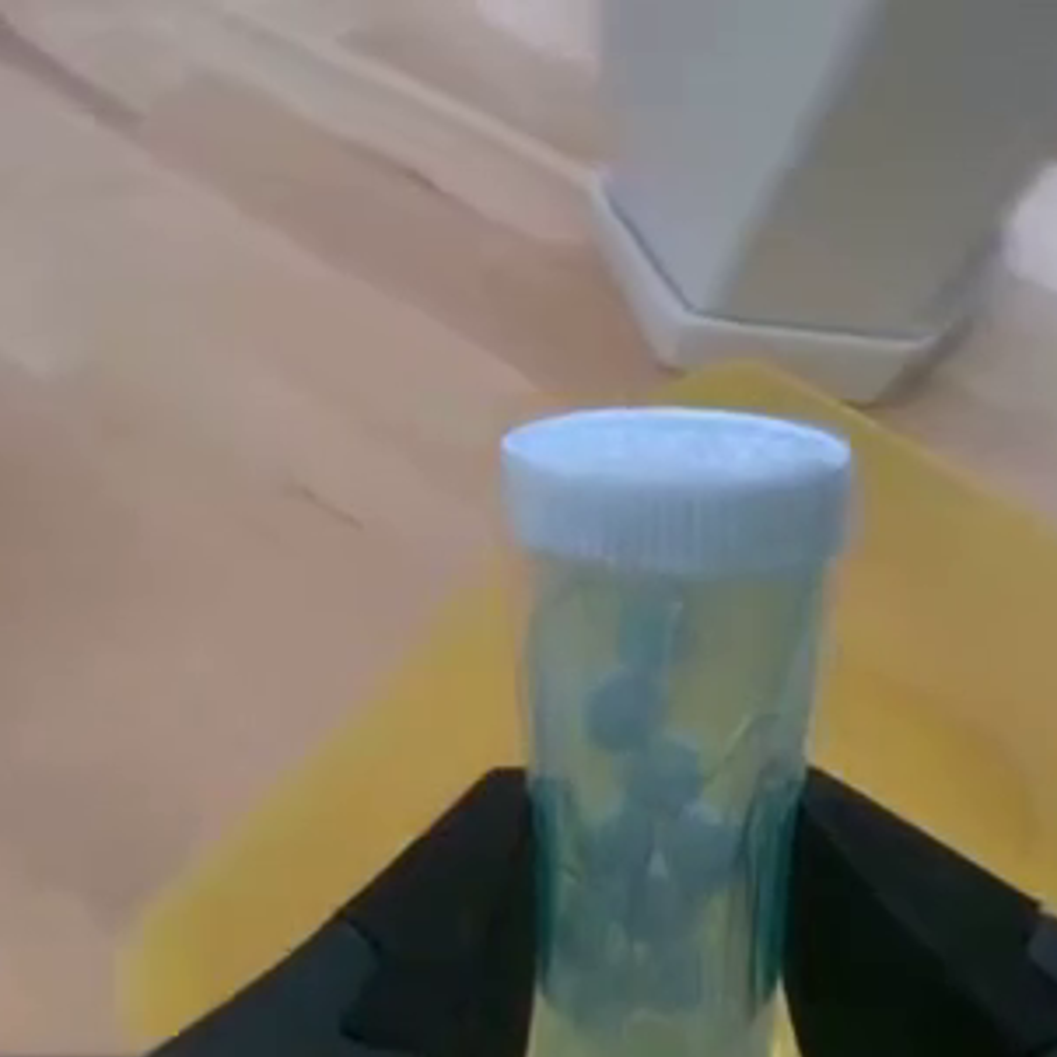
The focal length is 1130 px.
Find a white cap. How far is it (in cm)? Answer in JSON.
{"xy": [677, 491], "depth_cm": 8.7}
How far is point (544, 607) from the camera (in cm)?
9.7
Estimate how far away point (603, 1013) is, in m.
0.103
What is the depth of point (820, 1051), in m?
0.091
